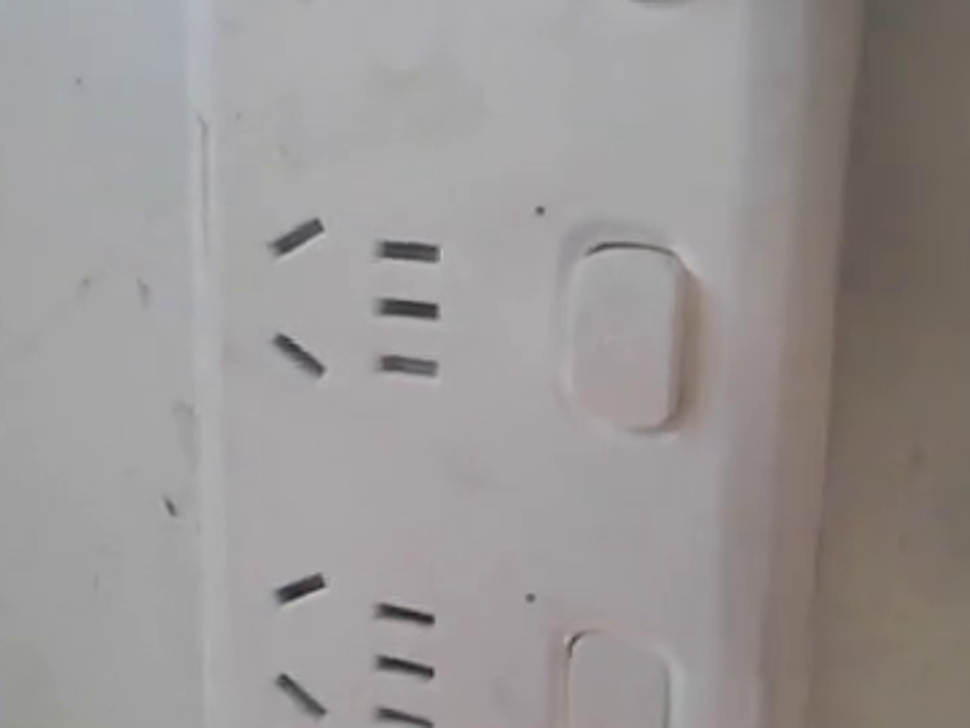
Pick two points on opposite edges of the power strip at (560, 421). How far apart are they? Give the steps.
Actual size: about 6.7 cm
Opposite edges: (205, 421), (820, 421)
Apparent size = 820 - 205 = 615 px
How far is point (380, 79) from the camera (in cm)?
13.2
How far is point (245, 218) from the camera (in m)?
0.142
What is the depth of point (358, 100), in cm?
13.4
